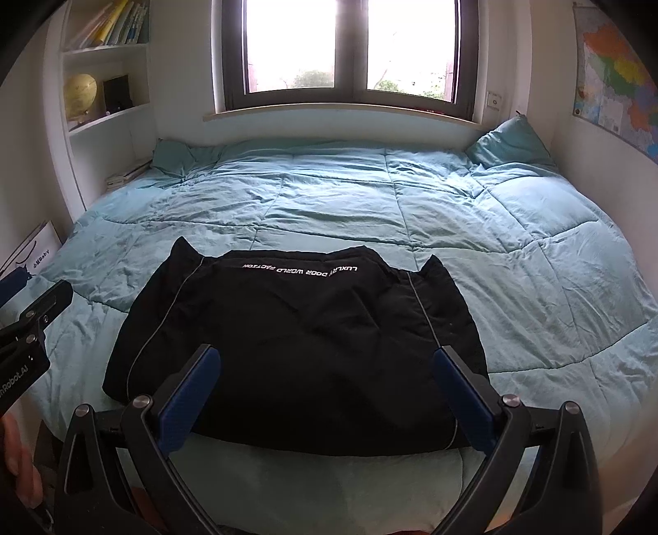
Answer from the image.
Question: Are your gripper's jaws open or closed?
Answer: The gripper's jaws are open, with a wide gap between them.

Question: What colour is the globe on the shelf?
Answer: Yellow or gold

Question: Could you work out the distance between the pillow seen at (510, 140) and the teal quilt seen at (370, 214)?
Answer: roughly 786 millimetres

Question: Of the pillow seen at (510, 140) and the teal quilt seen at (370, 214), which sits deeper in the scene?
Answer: the pillow

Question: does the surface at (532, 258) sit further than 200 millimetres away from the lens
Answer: yes

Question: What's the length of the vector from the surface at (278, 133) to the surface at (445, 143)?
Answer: roughly 750 millimetres

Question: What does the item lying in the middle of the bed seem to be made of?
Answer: It seems to be made of fabric.

